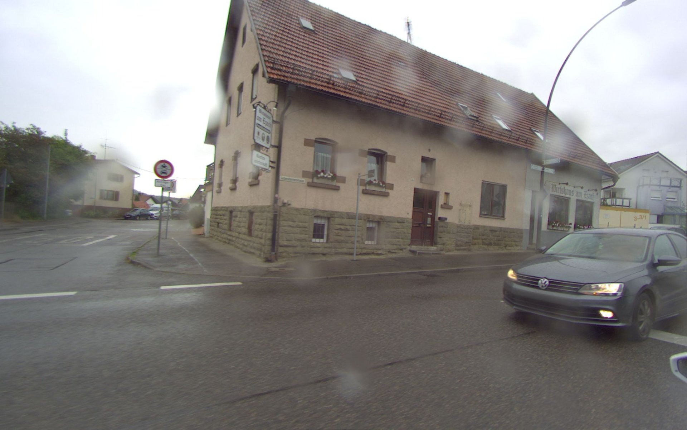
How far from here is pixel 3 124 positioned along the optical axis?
1192 inches

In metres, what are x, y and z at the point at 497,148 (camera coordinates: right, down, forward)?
(7.03, -3.09, 16.39)

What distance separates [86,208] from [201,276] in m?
50.2

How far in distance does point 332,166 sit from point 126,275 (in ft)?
22.1

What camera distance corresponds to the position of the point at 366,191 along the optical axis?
498 inches

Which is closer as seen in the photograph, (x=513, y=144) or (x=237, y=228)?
(x=237, y=228)

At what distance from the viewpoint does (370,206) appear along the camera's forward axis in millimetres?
12843

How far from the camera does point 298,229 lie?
11363 millimetres

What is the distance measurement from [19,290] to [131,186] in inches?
2131

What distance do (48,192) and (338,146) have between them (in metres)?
30.5

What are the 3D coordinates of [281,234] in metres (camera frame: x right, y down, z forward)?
(-2.03, 0.52, 11.07)

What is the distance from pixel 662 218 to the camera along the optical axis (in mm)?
44186

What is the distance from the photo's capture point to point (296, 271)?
9.21 m

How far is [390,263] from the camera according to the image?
1106 centimetres

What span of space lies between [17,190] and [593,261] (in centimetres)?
3781

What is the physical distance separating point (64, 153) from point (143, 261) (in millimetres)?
30651

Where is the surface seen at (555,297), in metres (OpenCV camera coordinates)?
(2.85, 1.05, 4.81)

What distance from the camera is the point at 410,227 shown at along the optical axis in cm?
1416

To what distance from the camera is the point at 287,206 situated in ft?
36.6

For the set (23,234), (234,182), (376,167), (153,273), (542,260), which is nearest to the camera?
(542,260)

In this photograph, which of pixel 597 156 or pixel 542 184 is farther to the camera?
pixel 597 156

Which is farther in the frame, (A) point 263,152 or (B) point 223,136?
(B) point 223,136

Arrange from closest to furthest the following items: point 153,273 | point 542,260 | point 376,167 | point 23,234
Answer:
point 542,260, point 153,273, point 376,167, point 23,234
